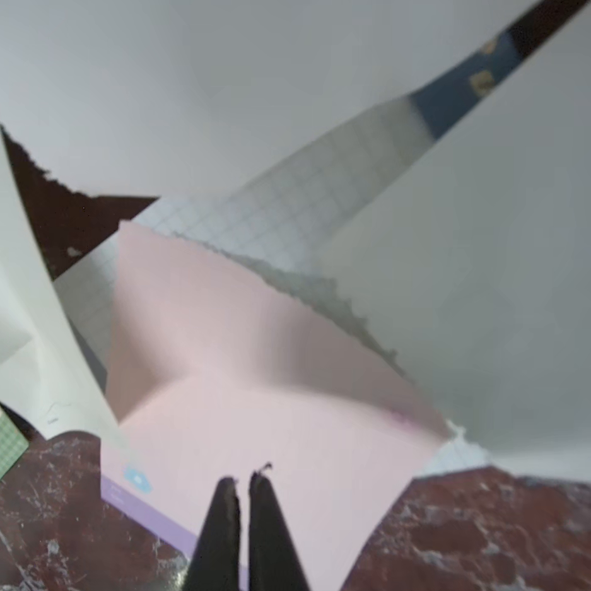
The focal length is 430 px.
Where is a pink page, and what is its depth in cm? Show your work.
Location: (240, 381)
Edge pixels: (112, 342), (380, 518)
Span in the image = sqrt((380 - 112)^2 + (518 - 342)^2) = 321 px
Physical span ≈ 9.0 cm
Distance = focal length * physical span / span in the image = 430 * 9.0 / 321 = 12.1 cm
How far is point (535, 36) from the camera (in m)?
0.07
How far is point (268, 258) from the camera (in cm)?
10.0
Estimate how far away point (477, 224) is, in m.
0.08
